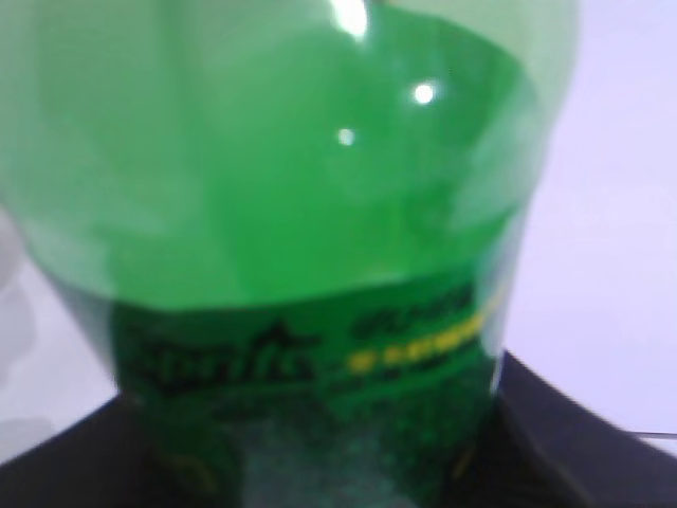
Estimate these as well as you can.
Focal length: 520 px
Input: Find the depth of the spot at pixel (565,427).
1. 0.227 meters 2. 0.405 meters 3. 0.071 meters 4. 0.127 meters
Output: 3.
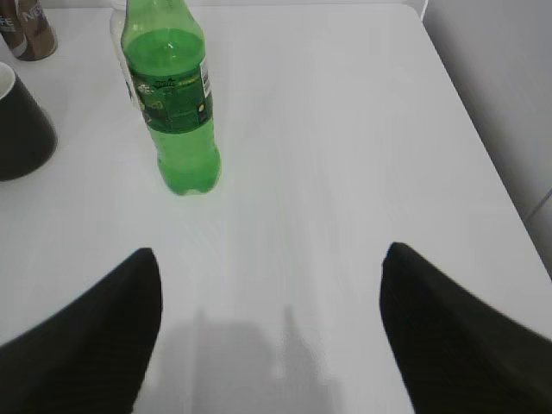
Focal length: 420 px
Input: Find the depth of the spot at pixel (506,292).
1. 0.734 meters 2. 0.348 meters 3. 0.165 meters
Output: 2.
